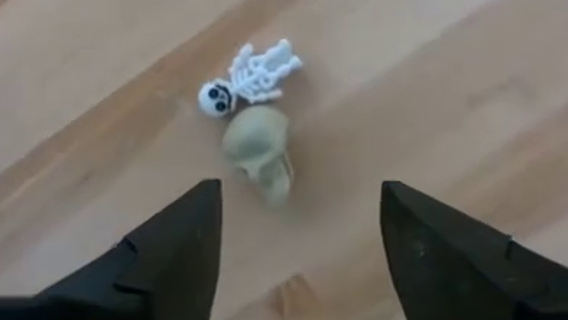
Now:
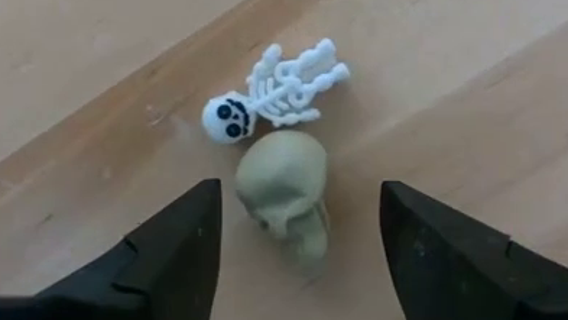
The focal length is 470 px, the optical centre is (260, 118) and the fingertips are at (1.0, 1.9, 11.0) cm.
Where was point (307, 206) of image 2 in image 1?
[275, 156]
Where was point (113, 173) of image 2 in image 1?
[135, 142]
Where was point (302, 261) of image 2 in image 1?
[272, 197]
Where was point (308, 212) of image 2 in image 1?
[275, 161]
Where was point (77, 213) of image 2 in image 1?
[109, 173]
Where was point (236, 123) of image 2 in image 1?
[222, 101]
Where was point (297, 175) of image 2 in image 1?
[266, 137]
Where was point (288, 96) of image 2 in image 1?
[259, 81]
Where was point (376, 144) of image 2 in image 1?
[325, 112]
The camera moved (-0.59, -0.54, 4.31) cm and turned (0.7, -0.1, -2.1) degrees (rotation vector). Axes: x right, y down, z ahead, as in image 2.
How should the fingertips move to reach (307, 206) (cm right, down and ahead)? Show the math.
Same point in image 1: (275, 156)
Lens distortion: small
Corrected for the turn = (275, 156) rotated by (-0.7, 0.1, 2.1) degrees = (274, 162)
Shift in y = 162 - 206 = -44 px
Pixels from centre = 162 - 118 = 44 px
Depth = (focal length * move down - pixels from centre * move ahead) / shift = (470 * (-0.54) - 44 * 4.31) / (-44) = (-253.8 - 189.64) / (-44) = -443.44 / (-44) = 10.1 cm
Right of the camera = (x - centre x) * depth / focal length = (307 - 260) * 10.1 / 470 = 1.0 cm
Down from the camera = (y - centre y) * depth / focal length = (206 - 118) * 10.1 / 470 = 1.9 cm
Offset = (right, down, depth) - fingertips = (1.0, 1.9, 10.1) - (1.0, 1.9, 11.0) = (0.0, 0.0, -0.9) cm
Would the fingertips close on that exact spot? yes
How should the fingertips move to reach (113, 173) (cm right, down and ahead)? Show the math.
Same point in image 1: (135, 142)
Lens distortion: small
Corrected for the turn = (135, 142) rotated by (-0.7, 0.1, 2.1) degrees = (135, 143)
Shift in y = 143 - 173 = -30 px
Pixels from centre = 143 - 118 = 25 px
Depth = (focal length * move down - pixels from centre * move ahead) / shift = (470 * (-0.54) - 25 * 4.31) / (-30) = (-253.8 - 107.75) / (-30) = -361.55 / (-30) = 12.1 cm
Right of the camera = (x - centre x) * depth / focal length = (113 - 260) * 12.1 / 470 = -3.8 cm
Down from the camera = (y - centre y) * depth / focal length = (173 - 118) * 12.1 / 470 = 1.4 cm
Offset = (right, down, depth) - fingertips = (-3.8, 1.4, 12.1) - (1.0, 1.9, 11.0) = (-4.8, -0.5, 1.1) cm
Would the fingertips close on that exact spot? maybe
